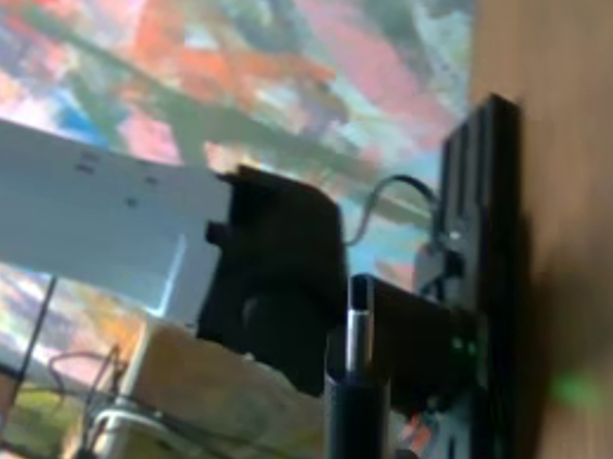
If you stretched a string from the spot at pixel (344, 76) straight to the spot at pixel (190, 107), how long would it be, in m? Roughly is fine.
approx 0.24 m
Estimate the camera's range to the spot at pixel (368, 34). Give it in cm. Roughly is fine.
Its depth is about 96 cm.
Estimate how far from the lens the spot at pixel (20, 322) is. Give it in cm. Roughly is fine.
Depth: 178 cm.
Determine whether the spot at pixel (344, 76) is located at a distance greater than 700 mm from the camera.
Yes
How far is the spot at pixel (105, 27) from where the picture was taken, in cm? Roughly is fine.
Estimated at 103 cm.
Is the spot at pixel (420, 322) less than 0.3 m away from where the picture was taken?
No
